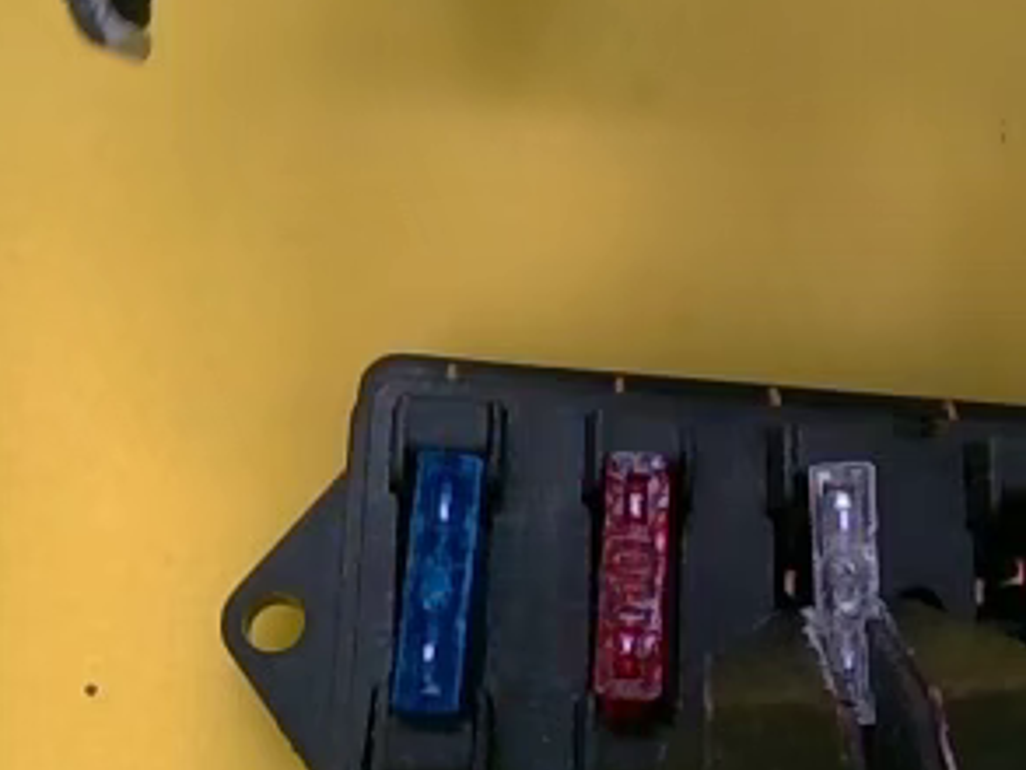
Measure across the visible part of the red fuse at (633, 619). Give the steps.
True size ≈ 2.1 cm
Endpoints: (629, 720), (641, 454)
Size in the image = √((641 - 629)² + (720 - 454)²) = 266 px
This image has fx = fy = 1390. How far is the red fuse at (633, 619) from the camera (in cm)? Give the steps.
Distance from the camera = focal length · true size / size in the image = 1390 · 2.1 / 266 = 11.0 cm
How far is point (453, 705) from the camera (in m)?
0.105
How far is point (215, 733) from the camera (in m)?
0.122
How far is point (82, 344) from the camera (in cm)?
12.7
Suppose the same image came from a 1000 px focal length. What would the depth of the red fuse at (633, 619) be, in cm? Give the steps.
Distance from the camera = focal length · true size / size in the image = 1000 · 2.1 / 266 = 7.9 cm
